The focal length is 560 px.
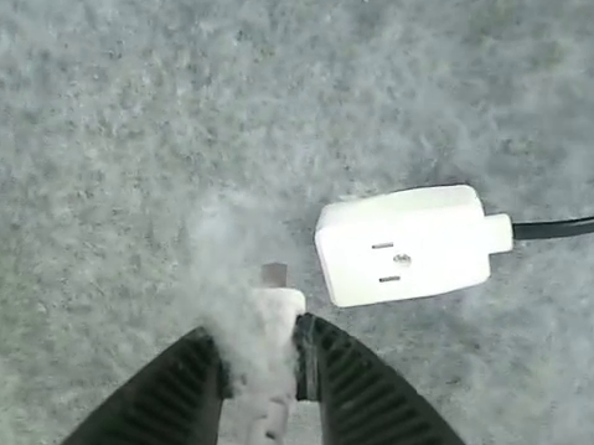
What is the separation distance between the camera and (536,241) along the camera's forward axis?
184 millimetres

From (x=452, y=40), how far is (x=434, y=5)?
11 millimetres

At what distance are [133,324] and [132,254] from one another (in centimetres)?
2.9

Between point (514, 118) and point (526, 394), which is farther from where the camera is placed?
point (526, 394)

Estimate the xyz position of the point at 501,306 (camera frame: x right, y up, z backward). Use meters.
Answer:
(0.072, -0.030, -0.195)

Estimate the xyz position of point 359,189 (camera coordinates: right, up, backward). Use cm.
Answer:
(2.0, 1.1, -17.9)

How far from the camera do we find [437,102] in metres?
0.17

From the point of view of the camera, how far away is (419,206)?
0.16 meters

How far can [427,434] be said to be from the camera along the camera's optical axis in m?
0.09

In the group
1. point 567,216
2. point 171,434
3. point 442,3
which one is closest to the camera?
point 171,434

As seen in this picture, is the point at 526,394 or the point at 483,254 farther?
the point at 526,394

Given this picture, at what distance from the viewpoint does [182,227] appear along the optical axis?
189 millimetres

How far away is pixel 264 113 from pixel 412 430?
10.8 centimetres

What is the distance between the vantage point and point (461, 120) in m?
0.17

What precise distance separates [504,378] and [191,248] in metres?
0.12

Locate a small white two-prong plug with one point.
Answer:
(274,306)

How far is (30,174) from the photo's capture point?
0.600 ft

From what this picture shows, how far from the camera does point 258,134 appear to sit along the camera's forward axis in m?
0.17

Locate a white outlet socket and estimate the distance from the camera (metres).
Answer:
(403, 247), 0.164 metres
